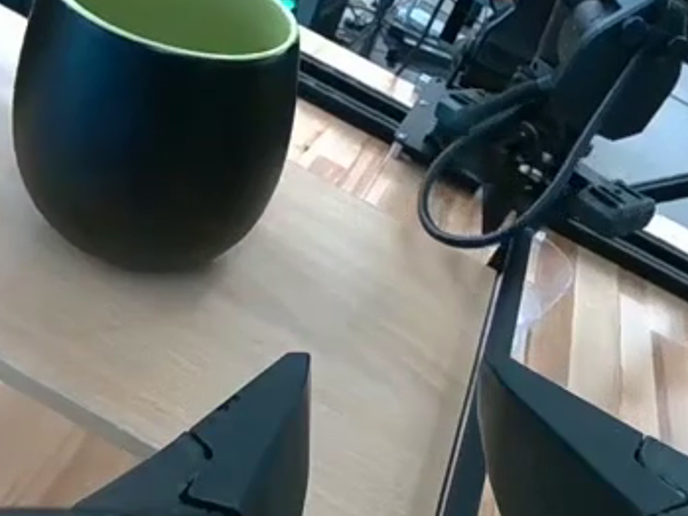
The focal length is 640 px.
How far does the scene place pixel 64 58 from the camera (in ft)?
0.67

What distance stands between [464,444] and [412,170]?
524mm

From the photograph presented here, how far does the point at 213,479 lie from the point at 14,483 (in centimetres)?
32.9

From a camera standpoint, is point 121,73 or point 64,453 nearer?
point 121,73

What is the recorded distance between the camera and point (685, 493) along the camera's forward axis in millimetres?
61

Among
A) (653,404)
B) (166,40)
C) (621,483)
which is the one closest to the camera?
(621,483)

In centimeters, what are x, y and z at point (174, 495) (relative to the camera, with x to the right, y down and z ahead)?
(-1.6, 2.3, 6.0)

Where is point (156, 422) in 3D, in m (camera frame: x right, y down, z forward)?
(-0.066, 0.058, 0.222)

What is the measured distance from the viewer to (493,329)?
0.28 m

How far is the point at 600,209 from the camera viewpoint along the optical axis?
412 mm

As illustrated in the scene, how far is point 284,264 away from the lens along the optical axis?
0.30 m

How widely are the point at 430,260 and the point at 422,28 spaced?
8.932ft

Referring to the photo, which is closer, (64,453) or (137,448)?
(137,448)

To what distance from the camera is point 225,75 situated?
8.10 inches

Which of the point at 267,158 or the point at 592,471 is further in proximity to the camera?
the point at 267,158

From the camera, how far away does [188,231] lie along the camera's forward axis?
243 mm

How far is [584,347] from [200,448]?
1.896ft

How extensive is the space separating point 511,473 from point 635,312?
646mm

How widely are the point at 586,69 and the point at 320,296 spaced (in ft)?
0.68

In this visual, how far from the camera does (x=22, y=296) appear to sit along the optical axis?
240mm

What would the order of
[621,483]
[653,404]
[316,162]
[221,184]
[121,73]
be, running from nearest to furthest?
[621,483] < [121,73] < [221,184] < [653,404] < [316,162]

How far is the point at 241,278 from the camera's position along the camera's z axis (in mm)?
288

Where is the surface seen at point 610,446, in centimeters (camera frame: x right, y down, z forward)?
(3.0, 2.1, 7.1)
